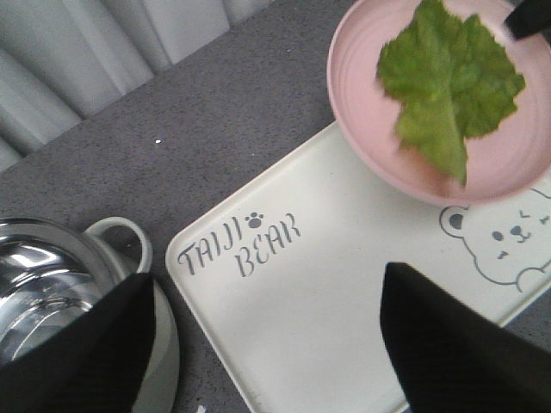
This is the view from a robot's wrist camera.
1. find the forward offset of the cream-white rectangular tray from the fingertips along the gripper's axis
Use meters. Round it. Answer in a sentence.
Projected onto the approach axis, the distance from the fingertips to the cream-white rectangular tray comes to 0.28 metres.
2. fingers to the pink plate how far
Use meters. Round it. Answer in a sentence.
The distance from the fingertips to the pink plate is 0.32 metres.
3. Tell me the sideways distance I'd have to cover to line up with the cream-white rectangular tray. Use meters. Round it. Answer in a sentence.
The left/right gap between the gripper fingers and the cream-white rectangular tray measures 0.02 metres right.
